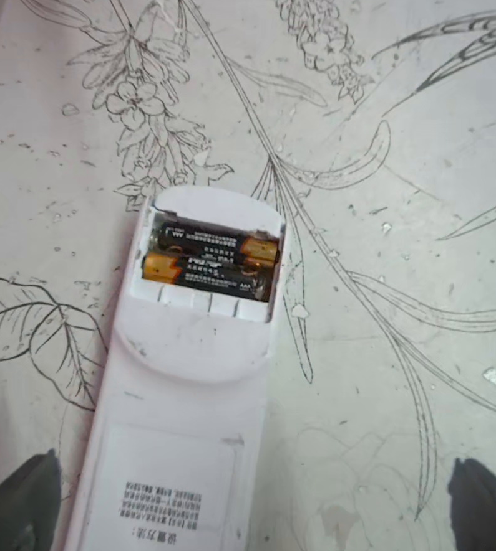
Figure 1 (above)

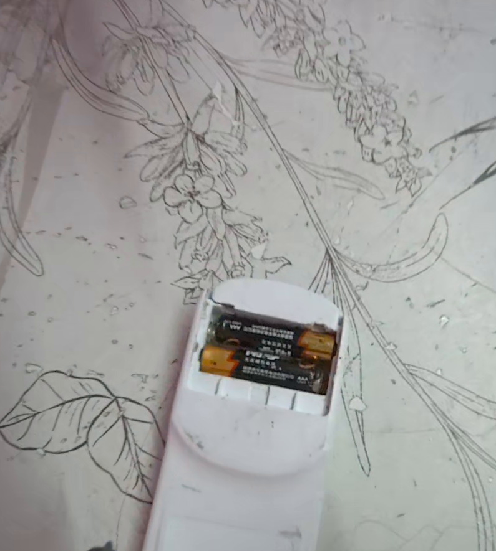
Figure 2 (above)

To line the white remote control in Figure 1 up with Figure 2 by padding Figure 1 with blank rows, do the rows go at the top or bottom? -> top
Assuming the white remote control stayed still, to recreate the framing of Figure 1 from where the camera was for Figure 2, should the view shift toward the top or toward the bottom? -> toward the bottom
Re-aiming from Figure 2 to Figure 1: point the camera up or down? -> down
